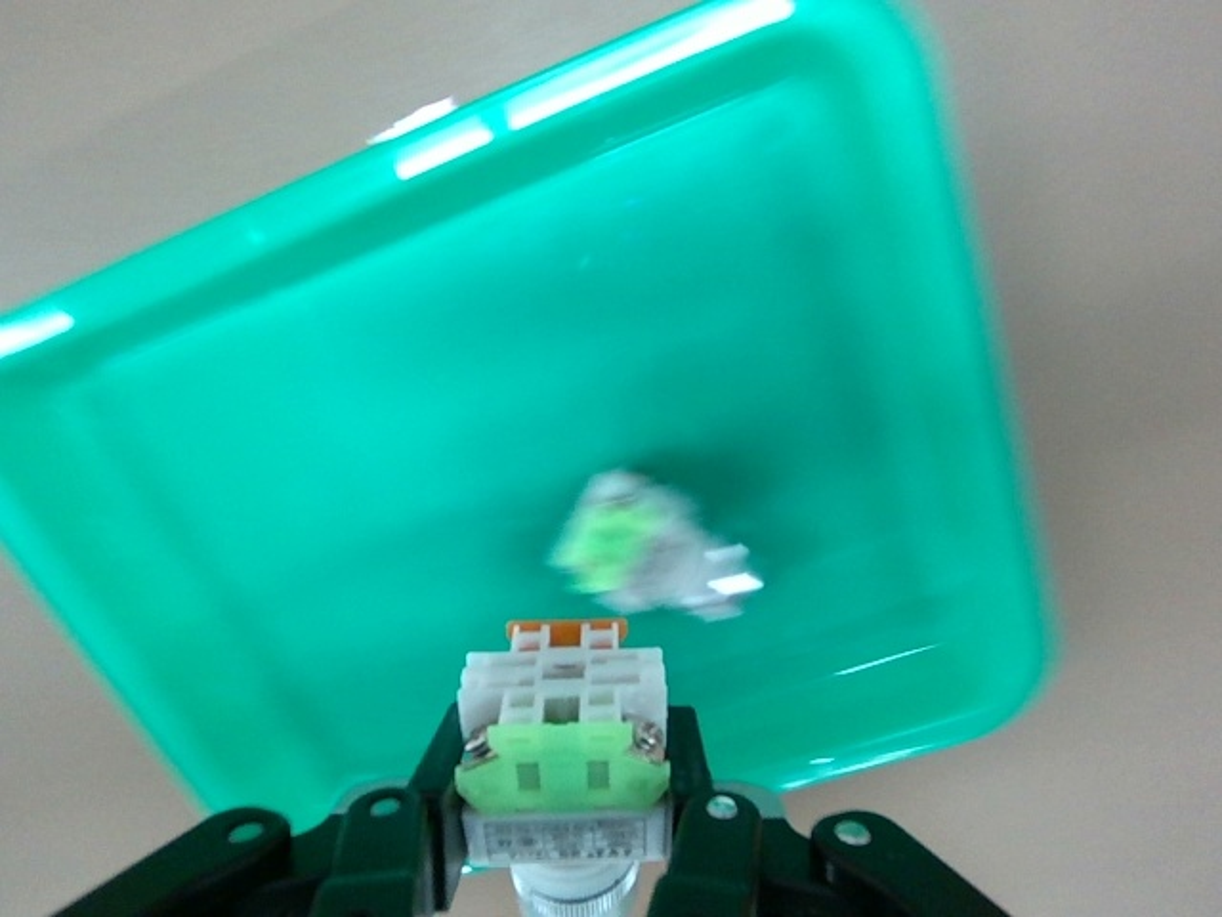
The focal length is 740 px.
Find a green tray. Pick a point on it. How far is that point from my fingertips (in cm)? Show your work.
Where the fingertips would meet: at (570, 746), depth: about 16.4 cm
Green tray: at (302, 438), depth: about 27.2 cm
Forward = object depth - fingertip depth = 27.2 - 16.4 = 10.8 cm
Right of the fingertips: about -10.6 cm
Down from the fingertips: about -7.3 cm
Distance = sqrt(forward^2 + right^2 + down^2) = sqrt(10.8^2 + (-10.6)^2 + (-7.3)^2) = 16.8 cm
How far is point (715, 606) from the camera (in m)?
0.27
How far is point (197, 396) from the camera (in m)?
0.27
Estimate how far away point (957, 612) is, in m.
0.29
